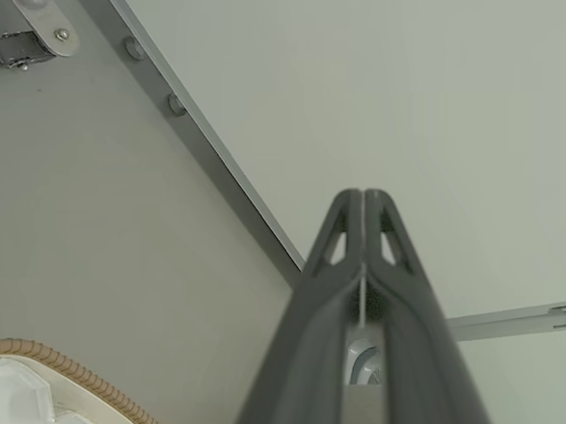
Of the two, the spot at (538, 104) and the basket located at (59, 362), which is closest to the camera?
the basket located at (59, 362)

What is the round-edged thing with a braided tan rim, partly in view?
It looks like a basket with a woven rim and a pale lining, holding some white items.

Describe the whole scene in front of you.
Your grey gripper fingers reach into a view of plain, pale panels, one with a straight edge running diagonally and a metal fitting near a corner. A basket with a braided tan rim is partly visible, with white objects inside it. Another pale panel edge can be seen on the right.

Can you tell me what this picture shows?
It shows your grey gripper in front of pale, smooth panels, with part of a woven-rimmed basket in view.

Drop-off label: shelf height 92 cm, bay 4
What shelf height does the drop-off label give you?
92 cm

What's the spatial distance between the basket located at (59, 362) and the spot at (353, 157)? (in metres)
about 0.448 m

